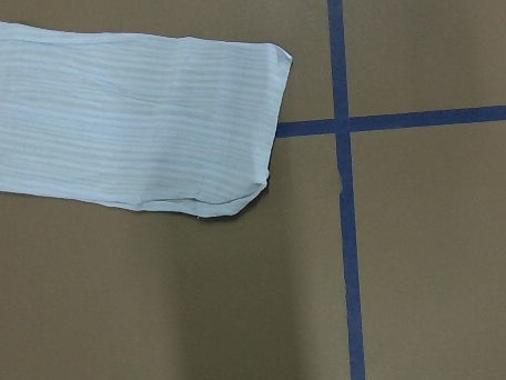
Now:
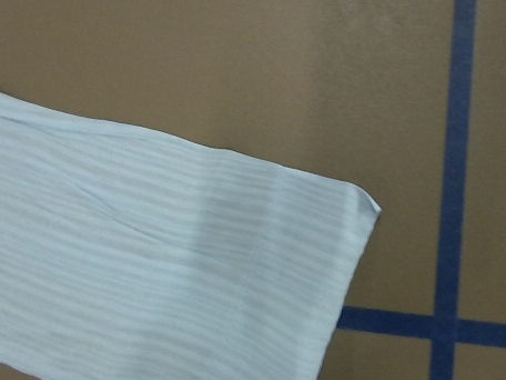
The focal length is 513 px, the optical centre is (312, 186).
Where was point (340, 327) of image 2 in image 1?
[277, 136]
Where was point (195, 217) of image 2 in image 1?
[175, 84]
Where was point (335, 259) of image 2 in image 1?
[268, 92]
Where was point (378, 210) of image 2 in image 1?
[290, 58]
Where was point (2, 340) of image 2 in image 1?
[68, 184]
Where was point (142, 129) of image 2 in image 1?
[130, 34]
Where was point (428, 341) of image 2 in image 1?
[333, 134]
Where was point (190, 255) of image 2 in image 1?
[177, 108]
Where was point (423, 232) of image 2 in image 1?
[321, 68]
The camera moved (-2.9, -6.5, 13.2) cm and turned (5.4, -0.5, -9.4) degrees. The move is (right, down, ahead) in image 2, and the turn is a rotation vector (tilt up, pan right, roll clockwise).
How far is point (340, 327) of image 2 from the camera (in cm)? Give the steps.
Same point in image 1: (277, 136)
Lens distortion: small
Corrected for the turn = (277, 136) rotated by (-5.4, 0.5, 9.4) degrees = (286, 180)
Disparity in y = 180 - 327 = -147 px
Pixels from centre = 180 - 186 = -6 px
Depth = (focal length * move down - pixels from centre * move ahead) / disparity = (513 * (-6.5) - (-6) * 13.2) / (-147) = (-3334.5 - (-79.2)) / (-147) = -3255.3 / (-147) = 22.1 cm
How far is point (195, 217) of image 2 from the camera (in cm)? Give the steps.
Same point in image 1: (175, 84)
Lens distortion: small
Corrected for the turn = (175, 84) rotated by (-5.4, 0.5, 9.4) degrees = (196, 113)
Disparity in y = 113 - 217 = -104 px
Pixels from centre = 113 - 186 = -73 px
Depth = (focal length * move down - pixels from centre * move ahead) / disparity = (513 * (-6.5) - (-73) * 13.2) / (-104) = (-3334.5 - (-963.6)) / (-104) = -2370.9 / (-104) = 22.8 cm
